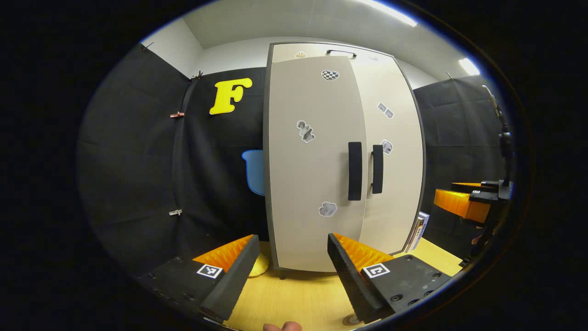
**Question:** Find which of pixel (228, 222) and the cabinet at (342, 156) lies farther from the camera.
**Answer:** pixel (228, 222)

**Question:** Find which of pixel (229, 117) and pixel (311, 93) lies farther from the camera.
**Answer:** pixel (229, 117)

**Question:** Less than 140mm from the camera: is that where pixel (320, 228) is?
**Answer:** No

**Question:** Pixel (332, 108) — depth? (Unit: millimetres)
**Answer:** 308

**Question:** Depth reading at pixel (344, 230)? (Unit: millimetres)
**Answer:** 317

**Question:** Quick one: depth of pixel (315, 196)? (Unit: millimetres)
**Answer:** 343

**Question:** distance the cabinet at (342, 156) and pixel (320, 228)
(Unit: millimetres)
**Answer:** 209

